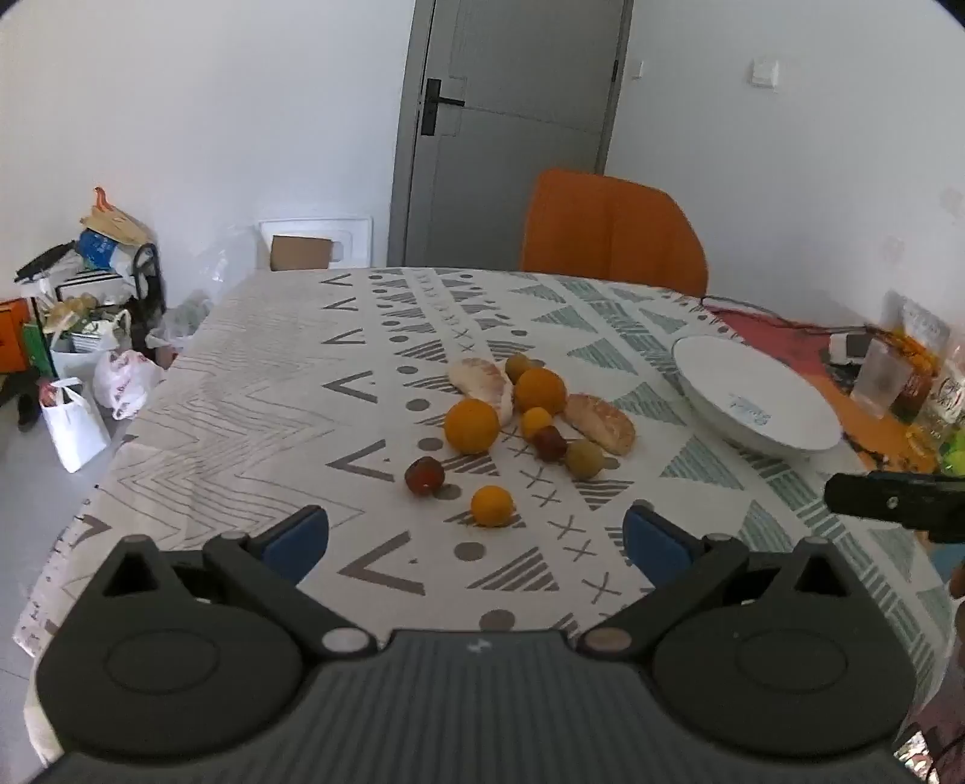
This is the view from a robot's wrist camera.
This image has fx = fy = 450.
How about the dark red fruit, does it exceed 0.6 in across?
yes
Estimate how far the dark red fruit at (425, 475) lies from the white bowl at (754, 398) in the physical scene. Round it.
The white bowl and the dark red fruit are 15 in apart.
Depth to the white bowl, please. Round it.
The estimated depth of the white bowl from the camera is 17 in.
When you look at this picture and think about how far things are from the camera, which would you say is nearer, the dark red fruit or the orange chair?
The dark red fruit and the orange chair differ in depth, and the closer of them is the dark red fruit.
